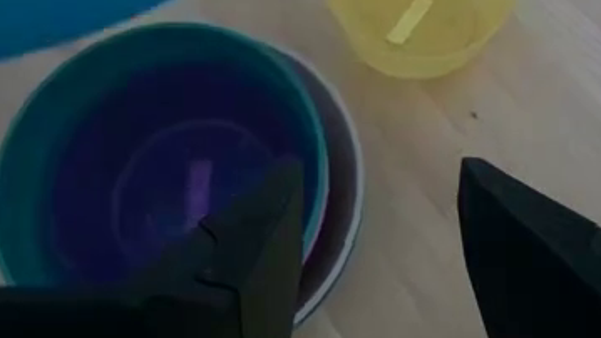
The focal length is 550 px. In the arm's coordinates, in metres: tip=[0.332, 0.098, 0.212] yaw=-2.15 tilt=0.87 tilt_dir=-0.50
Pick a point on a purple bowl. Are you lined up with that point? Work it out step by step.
Purple bowl: pixel (166, 179)
Where the gripper would land, going straight down: (380, 315)
Error right in the image ≈ -0.112 m
Error up in the image ≈ 0.064 m
Image right, in the arm's axes = (cos(yaw), sin(yaw)) = (cos(-2.15), sin(-2.15)) = (-0.547, -0.837)
Image up, in the arm's axes = (-sin(yaw), cos(yaw)) = (0.837, -0.547)
Move = error right * image right + error up * image up = -0.112 * (-0.547, -0.837) + 0.064 * (0.837, -0.547) = (0.115, 0.059) m
Target = tip + move = (0.332, 0.098) + (0.115, 0.059) = (0.447, 0.157) m
Length of the move = sqrt(0.115^2 + 0.059^2) = 0.129 m
Lined up (within 0.02 m)? 0.129 >= 0.02, so no
